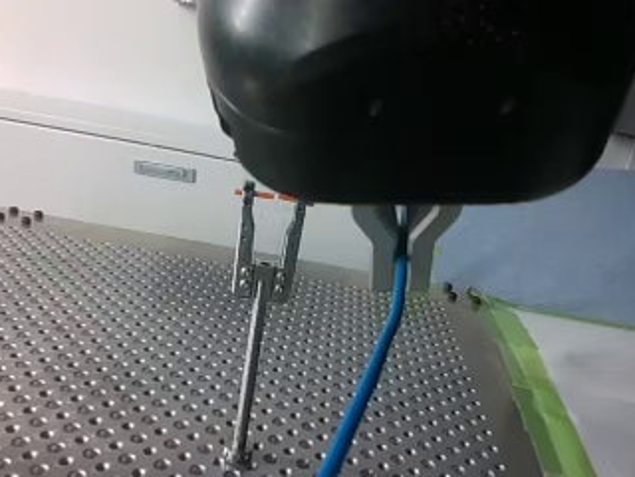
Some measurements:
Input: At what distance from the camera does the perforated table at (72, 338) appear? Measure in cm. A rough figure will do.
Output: Its depth is about 47 cm.
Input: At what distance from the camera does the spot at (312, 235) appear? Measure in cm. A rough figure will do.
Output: Its depth is about 121 cm.
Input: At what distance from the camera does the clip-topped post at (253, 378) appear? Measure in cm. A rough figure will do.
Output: Its depth is about 35 cm.
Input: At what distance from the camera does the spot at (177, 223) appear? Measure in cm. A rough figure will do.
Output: Its depth is about 122 cm.
